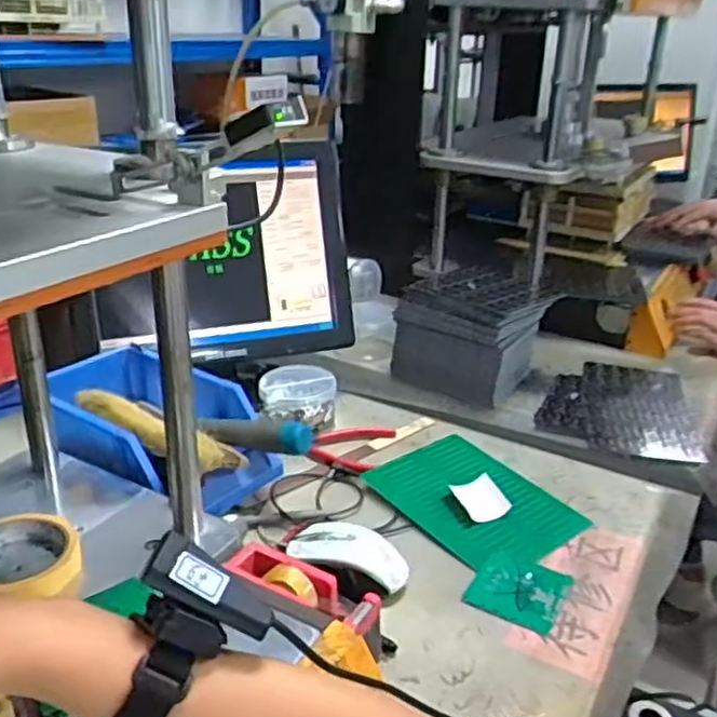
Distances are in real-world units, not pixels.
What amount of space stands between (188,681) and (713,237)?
162.2 centimetres

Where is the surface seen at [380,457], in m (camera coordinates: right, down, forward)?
(0.028, 0.123, 0.937)

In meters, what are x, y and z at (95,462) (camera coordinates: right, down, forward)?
(-0.256, 0.101, 0.733)

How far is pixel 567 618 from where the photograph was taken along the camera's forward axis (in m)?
0.663

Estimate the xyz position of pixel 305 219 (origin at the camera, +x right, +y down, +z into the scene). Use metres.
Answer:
(-0.070, -0.183, 0.986)

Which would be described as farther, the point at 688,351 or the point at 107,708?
the point at 688,351

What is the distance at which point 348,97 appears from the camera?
4.168ft

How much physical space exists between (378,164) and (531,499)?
2.533 feet

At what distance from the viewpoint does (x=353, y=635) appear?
1.746ft

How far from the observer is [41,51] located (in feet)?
6.095

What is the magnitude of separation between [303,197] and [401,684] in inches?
24.60

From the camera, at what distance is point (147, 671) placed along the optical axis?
0.364 m

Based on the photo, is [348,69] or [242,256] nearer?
[242,256]

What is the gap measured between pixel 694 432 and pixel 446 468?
0.400m

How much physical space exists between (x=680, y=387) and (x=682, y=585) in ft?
2.662

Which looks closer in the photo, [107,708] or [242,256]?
[107,708]

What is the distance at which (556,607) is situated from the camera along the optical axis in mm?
674

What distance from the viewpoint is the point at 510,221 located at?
1463 mm

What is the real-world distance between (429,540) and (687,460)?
1.262 ft

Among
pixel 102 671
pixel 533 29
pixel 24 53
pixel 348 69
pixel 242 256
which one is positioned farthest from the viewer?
pixel 24 53

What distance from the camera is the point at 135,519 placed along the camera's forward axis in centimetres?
71.8

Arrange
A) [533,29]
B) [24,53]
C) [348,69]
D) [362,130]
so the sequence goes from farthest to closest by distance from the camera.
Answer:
1. [24,53]
2. [533,29]
3. [362,130]
4. [348,69]

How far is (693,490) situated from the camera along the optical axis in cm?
88.7
